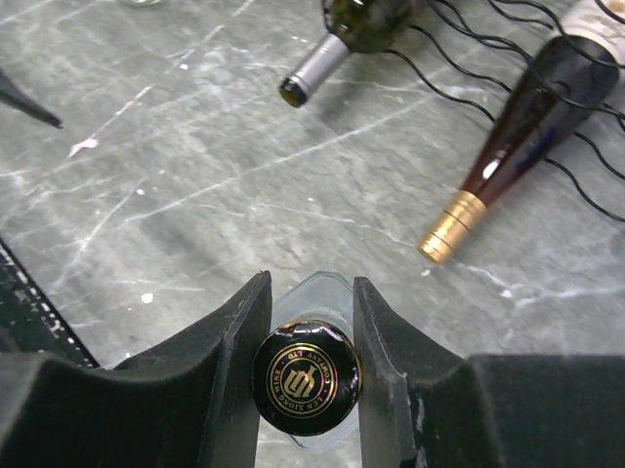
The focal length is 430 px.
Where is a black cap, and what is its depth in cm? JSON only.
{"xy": [307, 366], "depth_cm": 10.6}
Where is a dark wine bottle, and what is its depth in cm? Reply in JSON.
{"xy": [537, 121], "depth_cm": 35.6}
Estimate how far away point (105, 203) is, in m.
0.424
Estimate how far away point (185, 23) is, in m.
0.460
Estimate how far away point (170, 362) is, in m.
0.073
